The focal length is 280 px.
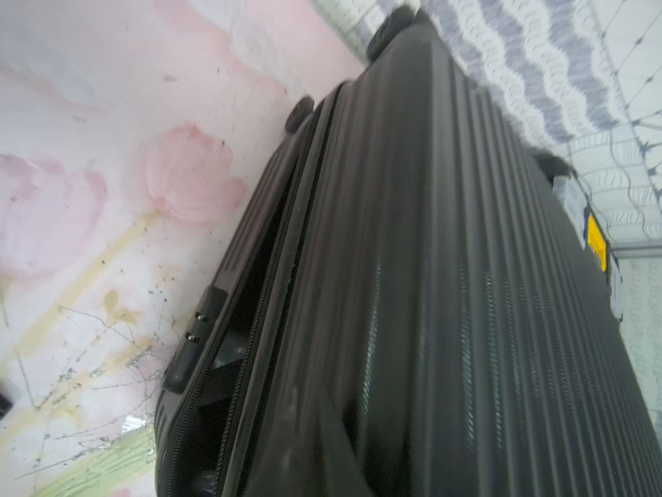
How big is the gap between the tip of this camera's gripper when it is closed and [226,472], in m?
0.07

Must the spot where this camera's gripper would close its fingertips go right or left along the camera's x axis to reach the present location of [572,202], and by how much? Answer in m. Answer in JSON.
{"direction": "right", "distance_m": 0.435}

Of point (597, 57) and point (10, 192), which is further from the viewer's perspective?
point (597, 57)

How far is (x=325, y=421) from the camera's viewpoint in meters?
0.08

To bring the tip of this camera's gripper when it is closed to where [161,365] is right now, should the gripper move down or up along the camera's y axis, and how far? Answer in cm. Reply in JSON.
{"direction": "down", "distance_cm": 6.1}

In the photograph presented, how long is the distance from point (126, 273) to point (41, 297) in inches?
2.47

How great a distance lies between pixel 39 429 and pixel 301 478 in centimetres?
28.4

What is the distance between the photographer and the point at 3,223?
20.5 centimetres

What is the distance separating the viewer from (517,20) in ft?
1.35

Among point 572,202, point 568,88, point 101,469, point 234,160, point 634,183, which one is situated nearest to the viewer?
point 101,469

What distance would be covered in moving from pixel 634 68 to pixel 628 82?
2.3 cm

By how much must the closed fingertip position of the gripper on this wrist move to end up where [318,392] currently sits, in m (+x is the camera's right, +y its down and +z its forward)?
(0.003, -0.002, 0.002)

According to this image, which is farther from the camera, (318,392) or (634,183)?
(634,183)

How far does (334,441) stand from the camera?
0.236 feet

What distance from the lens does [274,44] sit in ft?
1.25

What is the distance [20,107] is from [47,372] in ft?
0.69

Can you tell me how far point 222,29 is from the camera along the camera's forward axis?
13.15 inches

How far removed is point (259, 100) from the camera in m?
0.36

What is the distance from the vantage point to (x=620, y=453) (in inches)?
6.72

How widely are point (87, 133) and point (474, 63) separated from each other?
554 mm

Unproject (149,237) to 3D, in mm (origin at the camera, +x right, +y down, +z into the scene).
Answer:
(-185, -10, 269)

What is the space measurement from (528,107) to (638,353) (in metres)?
0.58

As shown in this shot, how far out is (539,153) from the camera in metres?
0.59

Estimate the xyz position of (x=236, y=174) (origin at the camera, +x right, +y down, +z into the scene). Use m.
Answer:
(-0.117, -0.085, 0.332)

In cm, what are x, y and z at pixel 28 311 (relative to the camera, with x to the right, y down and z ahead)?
(-25.1, 4.9, 21.2)

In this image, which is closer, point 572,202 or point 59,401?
point 59,401

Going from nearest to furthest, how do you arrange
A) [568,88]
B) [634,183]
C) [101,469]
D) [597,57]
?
[101,469], [597,57], [568,88], [634,183]
